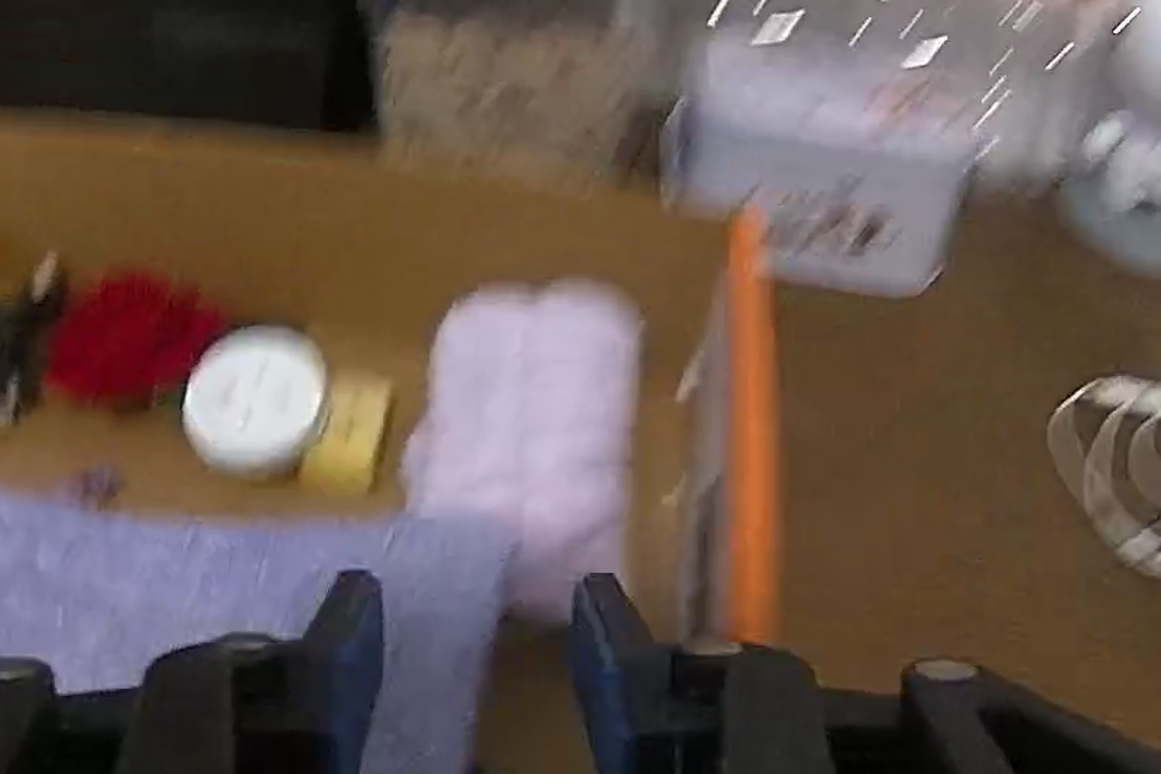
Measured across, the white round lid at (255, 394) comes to 0.04 m.
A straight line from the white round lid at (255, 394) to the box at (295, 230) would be 0.05 m long.
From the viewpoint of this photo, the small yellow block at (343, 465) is 0.29 m away.
